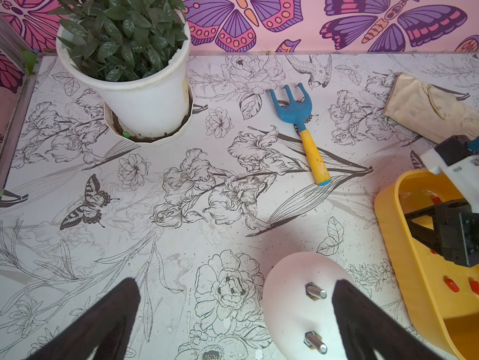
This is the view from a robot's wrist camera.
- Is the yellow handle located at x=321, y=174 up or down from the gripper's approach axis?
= down
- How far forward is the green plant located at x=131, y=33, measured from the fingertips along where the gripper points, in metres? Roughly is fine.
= 0.22
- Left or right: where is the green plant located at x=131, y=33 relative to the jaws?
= left
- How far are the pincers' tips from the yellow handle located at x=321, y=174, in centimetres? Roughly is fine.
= 30
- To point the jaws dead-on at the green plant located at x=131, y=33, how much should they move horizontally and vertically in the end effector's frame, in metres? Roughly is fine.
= left by 0.12 and up by 0.12
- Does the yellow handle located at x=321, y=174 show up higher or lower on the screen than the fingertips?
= higher
